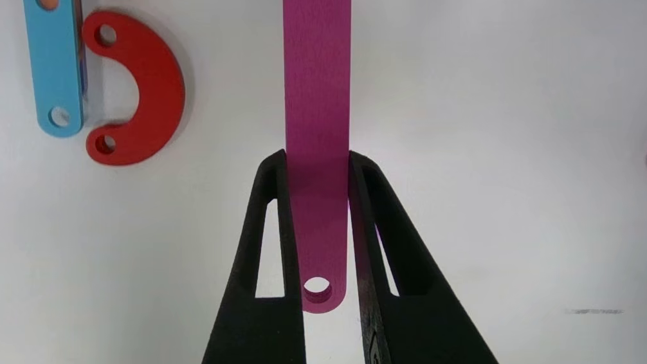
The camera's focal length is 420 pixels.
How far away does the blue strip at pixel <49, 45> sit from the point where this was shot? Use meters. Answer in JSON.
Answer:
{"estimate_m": 0.17}
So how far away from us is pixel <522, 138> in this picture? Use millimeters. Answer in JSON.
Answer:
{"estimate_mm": 227}
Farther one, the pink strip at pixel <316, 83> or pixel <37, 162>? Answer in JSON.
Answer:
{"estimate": "pixel <37, 162>"}
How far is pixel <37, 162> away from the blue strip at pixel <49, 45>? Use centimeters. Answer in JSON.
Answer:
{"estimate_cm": 6}
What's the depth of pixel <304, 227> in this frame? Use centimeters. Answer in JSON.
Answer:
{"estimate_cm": 13}
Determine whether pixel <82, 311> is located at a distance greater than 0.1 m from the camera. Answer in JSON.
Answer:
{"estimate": true}
